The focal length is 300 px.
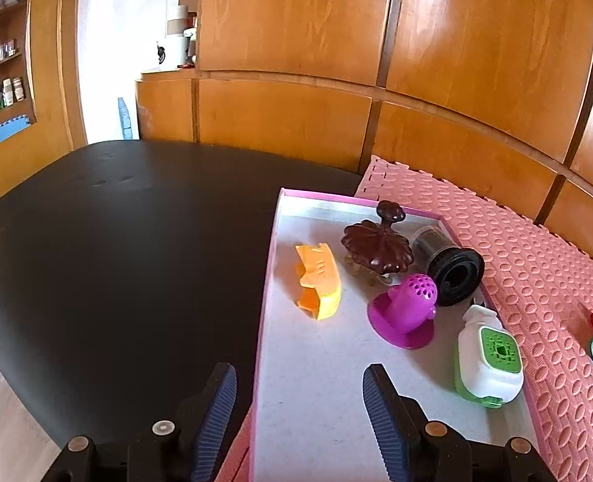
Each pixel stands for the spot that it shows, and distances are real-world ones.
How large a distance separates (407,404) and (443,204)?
0.400 meters

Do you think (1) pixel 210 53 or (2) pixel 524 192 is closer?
(2) pixel 524 192

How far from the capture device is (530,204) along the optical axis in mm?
453

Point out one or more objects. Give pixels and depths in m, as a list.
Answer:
- dark padded table (115,242): 0.323 m
- orange toy (320,282): 0.208 m
- black cylinder (450,262): 0.219 m
- brown ornament (376,245): 0.240 m
- pink-rimmed tray (315,389): 0.167 m

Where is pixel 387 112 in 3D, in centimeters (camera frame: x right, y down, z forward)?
(15.6, -23.2, 48.4)

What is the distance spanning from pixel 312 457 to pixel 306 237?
0.196 m

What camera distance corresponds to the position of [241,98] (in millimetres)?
562

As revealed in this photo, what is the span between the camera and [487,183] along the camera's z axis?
1.558 feet

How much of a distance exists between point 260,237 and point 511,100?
1.560 ft

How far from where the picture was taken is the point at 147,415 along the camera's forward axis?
16.3 cm

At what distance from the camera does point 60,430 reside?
0.473 ft

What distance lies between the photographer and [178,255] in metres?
0.307

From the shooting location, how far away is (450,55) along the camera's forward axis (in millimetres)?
384

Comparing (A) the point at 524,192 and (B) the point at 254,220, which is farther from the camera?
(A) the point at 524,192

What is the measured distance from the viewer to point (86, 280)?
0.269 metres

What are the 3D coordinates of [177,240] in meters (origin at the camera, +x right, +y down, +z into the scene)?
(-0.135, -0.004, 0.328)

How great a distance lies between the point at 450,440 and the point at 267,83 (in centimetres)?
59.8

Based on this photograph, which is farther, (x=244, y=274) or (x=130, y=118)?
(x=130, y=118)
